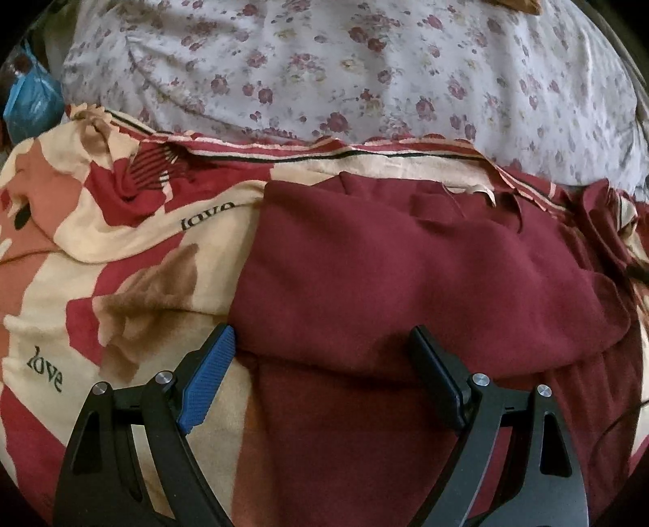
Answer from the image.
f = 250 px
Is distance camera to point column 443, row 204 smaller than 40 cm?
Yep.
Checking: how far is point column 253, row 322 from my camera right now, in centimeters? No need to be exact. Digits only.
12
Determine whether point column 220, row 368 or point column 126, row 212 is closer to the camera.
point column 220, row 368
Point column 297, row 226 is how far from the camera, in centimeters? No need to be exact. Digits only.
16
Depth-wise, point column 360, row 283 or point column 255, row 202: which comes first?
point column 360, row 283
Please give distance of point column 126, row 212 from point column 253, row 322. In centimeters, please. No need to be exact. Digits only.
20
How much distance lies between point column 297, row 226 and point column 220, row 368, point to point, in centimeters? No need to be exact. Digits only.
10
